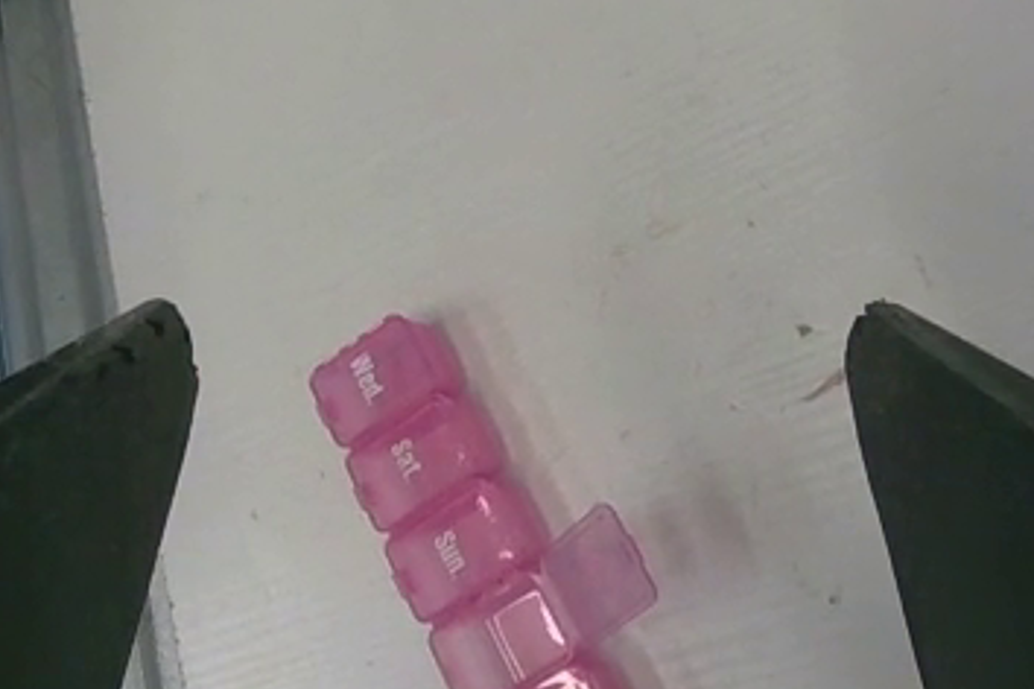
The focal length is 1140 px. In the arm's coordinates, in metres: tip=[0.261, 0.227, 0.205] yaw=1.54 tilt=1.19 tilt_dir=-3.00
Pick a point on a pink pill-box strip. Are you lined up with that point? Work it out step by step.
Pink pill-box strip: pixel (518, 605)
Going straight down, the gripper lands at: (791, 423)
Offset right in the image ≈ -0.074 m
Offset up in the image ≈ -0.048 m
Image right, in the arm's axes = (cos(yaw), sin(yaw)) = (cos(1.54), sin(1.54)) = (0.031, 1.000)
Image up, in the arm's axes = (-sin(yaw), cos(yaw)) = (-1.000, 0.031)
Move = offset right × image right + offset up × image up = -0.074 × (0.031, 1.000) + (-0.048) × (-1.000, 0.031) = (0.046, -0.075) m
New position = tip + move = (0.261, 0.227) + (0.046, -0.075) = (0.307, 0.152) m
Length of the move = √(0.046² + (-0.075)²) = 0.088 m
Lined up (within 0.02 m)? 0.088 ≥ 0.02, so no
